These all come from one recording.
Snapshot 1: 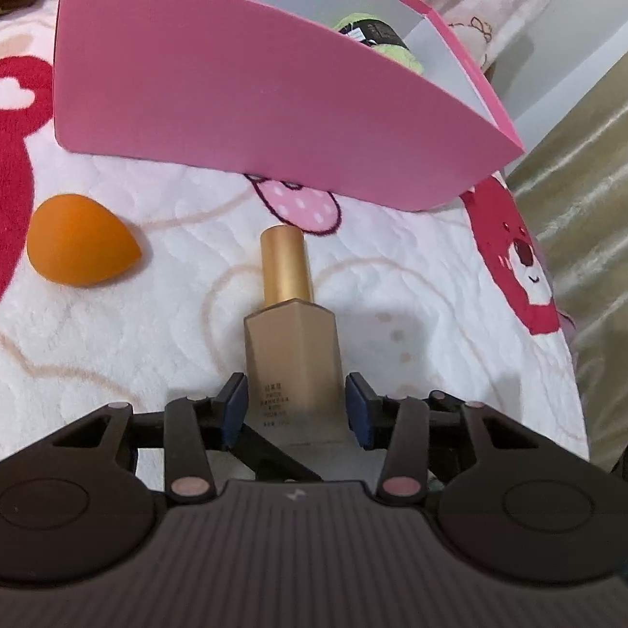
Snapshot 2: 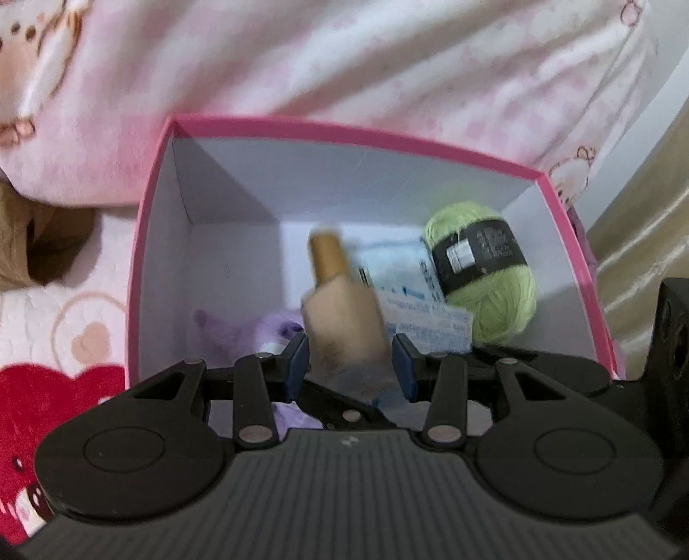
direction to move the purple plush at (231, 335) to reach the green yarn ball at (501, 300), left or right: right
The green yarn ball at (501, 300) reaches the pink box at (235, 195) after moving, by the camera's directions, 19.2 centimetres left, 7.4 centimetres up and 1.0 centimetres back.
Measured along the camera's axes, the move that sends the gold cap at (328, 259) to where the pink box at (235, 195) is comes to 6.8 centimetres left, 4.8 centimetres up and 3.9 centimetres forward.
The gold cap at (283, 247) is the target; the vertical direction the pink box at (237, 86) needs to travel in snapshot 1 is down.
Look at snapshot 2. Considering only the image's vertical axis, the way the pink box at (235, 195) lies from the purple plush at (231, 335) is up.
